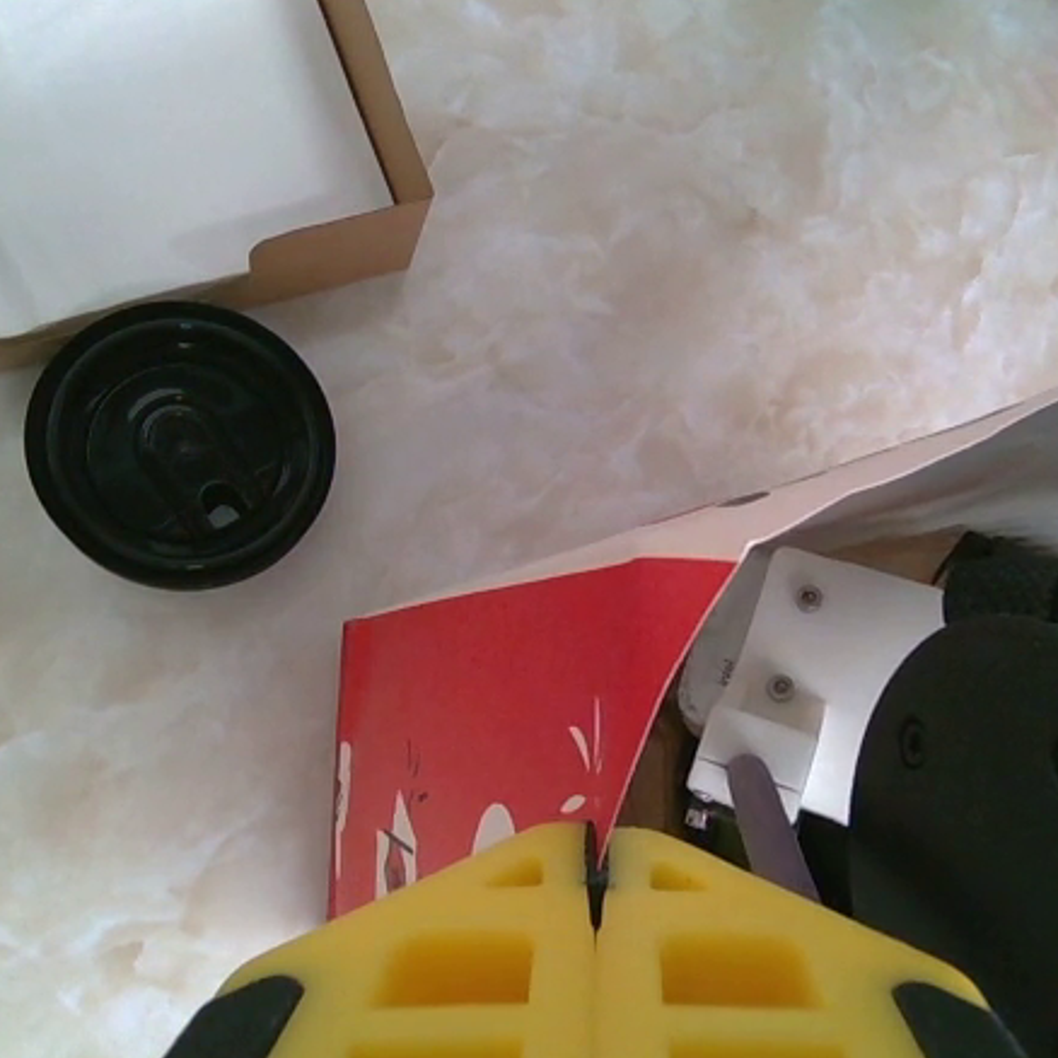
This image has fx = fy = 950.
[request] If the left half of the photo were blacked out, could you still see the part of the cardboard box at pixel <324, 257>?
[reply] No
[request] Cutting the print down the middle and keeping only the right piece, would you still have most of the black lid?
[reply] No
